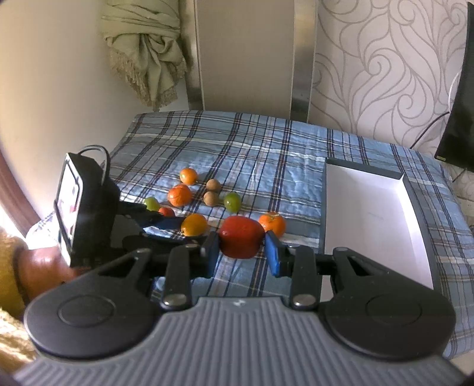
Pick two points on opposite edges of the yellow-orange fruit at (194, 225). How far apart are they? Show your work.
Real size ≈ 3.9 cm
Edges: (181, 232), (206, 220)
Size in pixels = sqrt((206 - 181)^2 + (232 - 220)^2) = 28 px
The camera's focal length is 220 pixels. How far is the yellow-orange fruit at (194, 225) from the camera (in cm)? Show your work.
Distance = focal length * real size / size in pixels = 220 * 3.9 / 28 = 30.6 cm
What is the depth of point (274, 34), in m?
0.496
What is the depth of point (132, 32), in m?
0.438
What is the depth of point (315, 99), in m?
0.626
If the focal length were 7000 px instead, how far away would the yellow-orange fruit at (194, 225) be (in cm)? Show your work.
Distance = focal length * real size / size in pixels = 7000 * 3.9 / 28 = 975.0 cm
